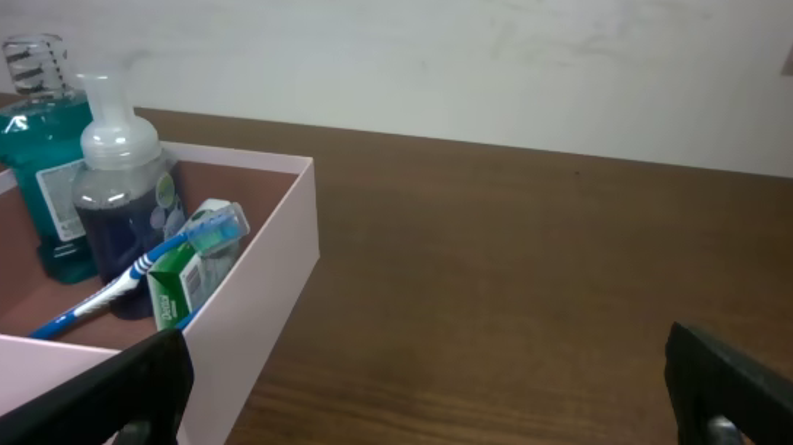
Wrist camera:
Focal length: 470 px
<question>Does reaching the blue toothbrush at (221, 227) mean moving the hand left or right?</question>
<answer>left</answer>
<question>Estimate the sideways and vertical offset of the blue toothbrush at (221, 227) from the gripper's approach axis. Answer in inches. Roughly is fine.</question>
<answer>5 in left and 3 in down</answer>
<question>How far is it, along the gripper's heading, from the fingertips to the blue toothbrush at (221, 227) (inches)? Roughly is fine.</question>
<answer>8 in</answer>
